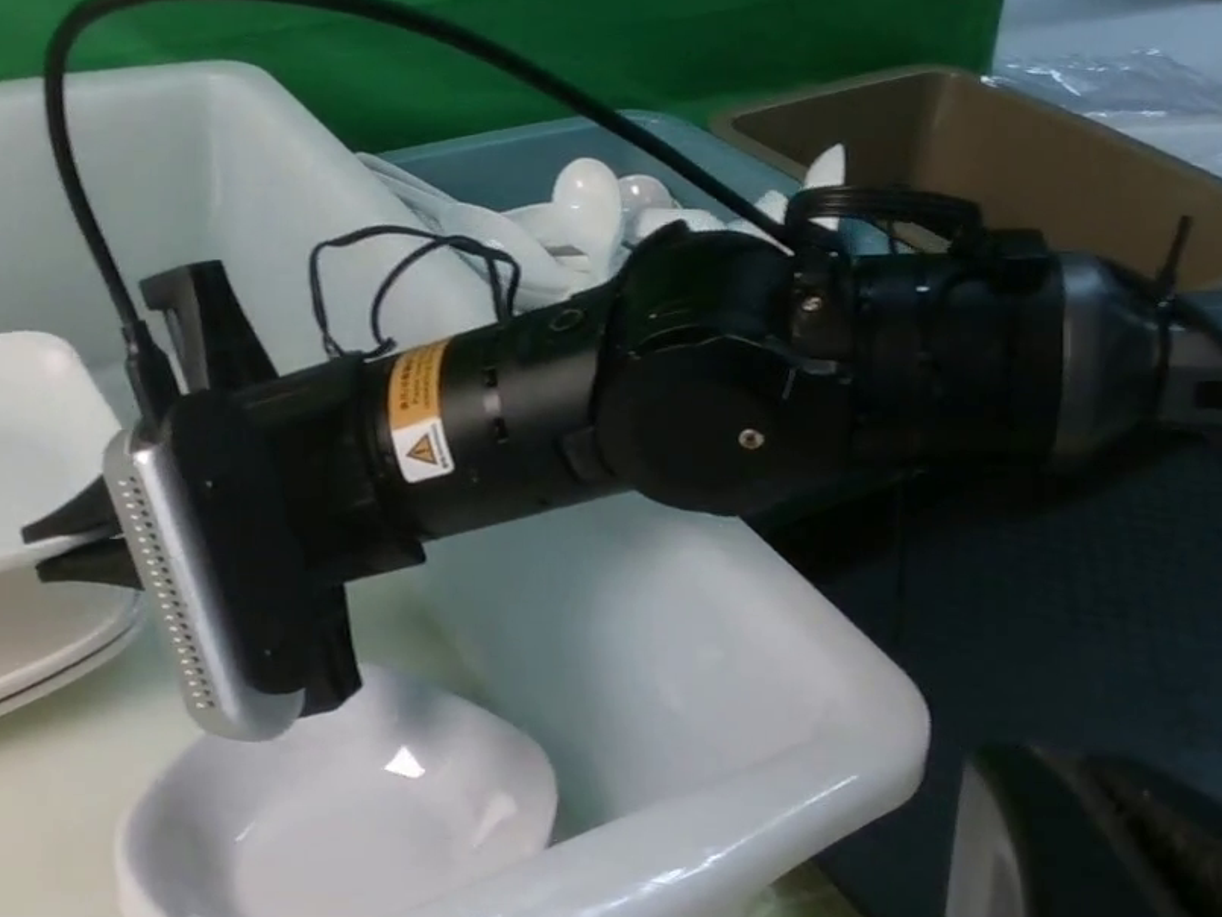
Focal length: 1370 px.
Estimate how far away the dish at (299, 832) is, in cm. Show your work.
True span ≈ 13.3 cm
Opposite edges: (132, 897), (518, 731)
Span in the image = √((518 − 132)² + (897 − 731)²) = 420 px
Depth = focal length × true span ÷ span in the image = 1370 × 13.3 ÷ 420 = 43.4 cm
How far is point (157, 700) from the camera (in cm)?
52.9
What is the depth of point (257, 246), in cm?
66.1
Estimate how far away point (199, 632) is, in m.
0.332
